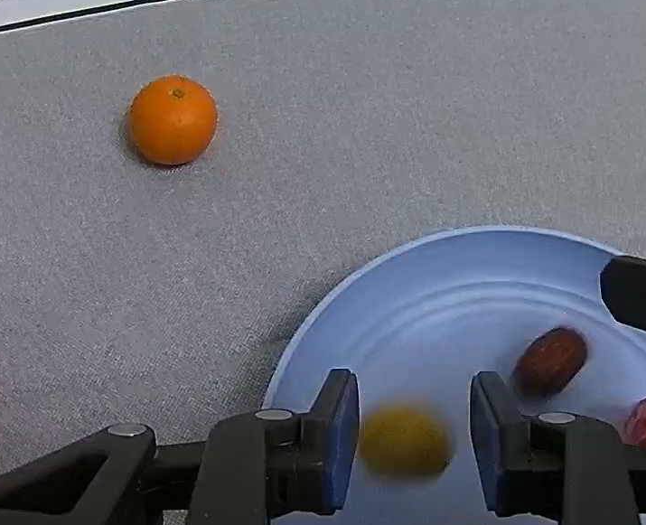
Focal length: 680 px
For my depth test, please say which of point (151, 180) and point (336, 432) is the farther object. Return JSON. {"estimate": "point (151, 180)"}
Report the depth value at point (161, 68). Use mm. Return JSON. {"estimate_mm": 316}
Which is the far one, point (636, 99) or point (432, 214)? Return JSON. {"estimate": "point (636, 99)"}
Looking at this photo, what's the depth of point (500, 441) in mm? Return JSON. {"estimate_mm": 105}
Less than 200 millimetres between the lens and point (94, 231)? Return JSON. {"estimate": false}
